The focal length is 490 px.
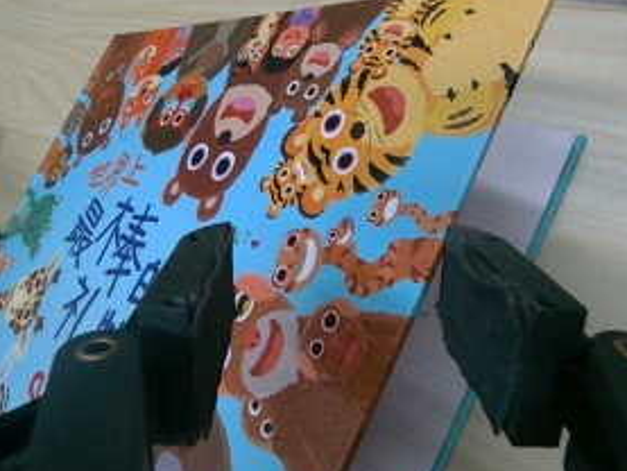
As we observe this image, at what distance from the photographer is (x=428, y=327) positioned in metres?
0.177

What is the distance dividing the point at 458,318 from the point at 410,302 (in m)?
0.010

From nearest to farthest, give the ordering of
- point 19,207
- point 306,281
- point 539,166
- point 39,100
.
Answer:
point 306,281, point 539,166, point 19,207, point 39,100

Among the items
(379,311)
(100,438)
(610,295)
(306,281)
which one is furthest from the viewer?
(610,295)

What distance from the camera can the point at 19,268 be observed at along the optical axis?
0.248 m

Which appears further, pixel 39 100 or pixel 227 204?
pixel 39 100

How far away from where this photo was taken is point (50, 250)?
0.766 feet

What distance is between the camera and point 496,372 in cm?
7.6

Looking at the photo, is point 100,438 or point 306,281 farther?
point 306,281

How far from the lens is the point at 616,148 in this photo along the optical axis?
17.2cm

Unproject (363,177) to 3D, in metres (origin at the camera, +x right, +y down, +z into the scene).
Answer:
(0.012, -0.014, 0.121)

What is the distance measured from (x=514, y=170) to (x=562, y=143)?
0.019 metres

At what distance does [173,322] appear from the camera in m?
0.068

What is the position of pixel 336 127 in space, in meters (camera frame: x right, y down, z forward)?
(0.006, -0.031, 0.142)

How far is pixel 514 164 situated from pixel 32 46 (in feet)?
1.151

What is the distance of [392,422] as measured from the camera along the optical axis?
172 mm

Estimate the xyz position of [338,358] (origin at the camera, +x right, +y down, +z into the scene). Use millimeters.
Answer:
(5, 25, 99)

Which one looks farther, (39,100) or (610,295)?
(39,100)

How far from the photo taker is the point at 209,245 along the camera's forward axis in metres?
0.088

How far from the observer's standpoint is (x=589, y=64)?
185mm

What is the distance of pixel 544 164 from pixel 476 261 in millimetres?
116
